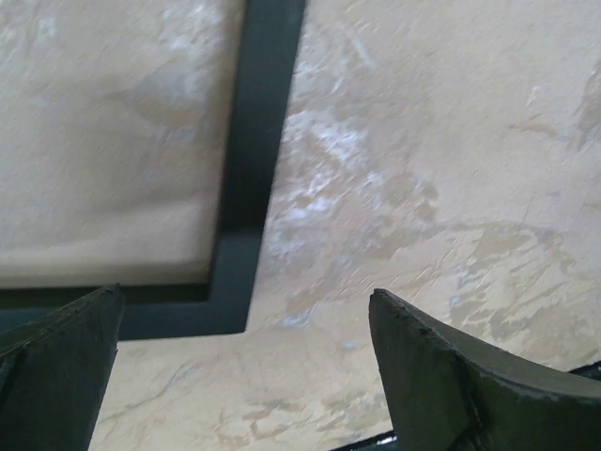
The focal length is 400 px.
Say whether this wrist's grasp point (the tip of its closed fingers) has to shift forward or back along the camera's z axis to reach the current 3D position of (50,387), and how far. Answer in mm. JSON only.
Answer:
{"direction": "back", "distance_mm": 57}

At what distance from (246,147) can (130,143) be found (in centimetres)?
4.5

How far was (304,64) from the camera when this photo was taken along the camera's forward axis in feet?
0.530

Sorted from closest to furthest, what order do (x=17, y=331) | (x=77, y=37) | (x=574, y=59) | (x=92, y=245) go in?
1. (x=17, y=331)
2. (x=77, y=37)
3. (x=92, y=245)
4. (x=574, y=59)

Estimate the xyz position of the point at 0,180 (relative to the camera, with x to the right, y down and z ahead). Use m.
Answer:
(-0.111, -0.017, 0.140)

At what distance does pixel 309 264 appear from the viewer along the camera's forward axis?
0.211 metres

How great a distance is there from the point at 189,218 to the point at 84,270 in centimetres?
5.1

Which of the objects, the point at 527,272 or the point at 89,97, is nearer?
the point at 89,97

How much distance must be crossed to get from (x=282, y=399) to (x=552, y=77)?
23.5cm

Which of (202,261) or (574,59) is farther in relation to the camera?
(574,59)

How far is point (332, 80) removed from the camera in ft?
0.554

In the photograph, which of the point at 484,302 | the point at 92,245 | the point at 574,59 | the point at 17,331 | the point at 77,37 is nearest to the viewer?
the point at 17,331

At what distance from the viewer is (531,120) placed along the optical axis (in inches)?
8.58

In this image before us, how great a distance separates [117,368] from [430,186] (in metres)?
0.187

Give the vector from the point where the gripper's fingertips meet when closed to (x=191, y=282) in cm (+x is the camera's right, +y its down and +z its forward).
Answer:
(-3.2, 0.1, 4.0)

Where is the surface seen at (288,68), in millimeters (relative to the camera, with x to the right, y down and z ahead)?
(-4, -55, 143)

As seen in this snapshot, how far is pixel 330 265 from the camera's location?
216 mm

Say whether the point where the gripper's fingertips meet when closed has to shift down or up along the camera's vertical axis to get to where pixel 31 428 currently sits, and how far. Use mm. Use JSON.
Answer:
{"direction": "down", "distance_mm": 19}

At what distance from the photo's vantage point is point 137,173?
0.157 meters

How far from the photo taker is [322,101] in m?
0.172

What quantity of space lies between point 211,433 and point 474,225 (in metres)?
0.204

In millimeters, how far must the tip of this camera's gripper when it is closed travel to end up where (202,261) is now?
49

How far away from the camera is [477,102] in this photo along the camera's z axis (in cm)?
20.1

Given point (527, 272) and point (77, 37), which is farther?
point (527, 272)

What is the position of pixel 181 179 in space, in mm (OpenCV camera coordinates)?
(-50, -19, 165)

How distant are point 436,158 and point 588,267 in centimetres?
18.1

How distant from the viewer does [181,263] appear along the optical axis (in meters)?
0.183
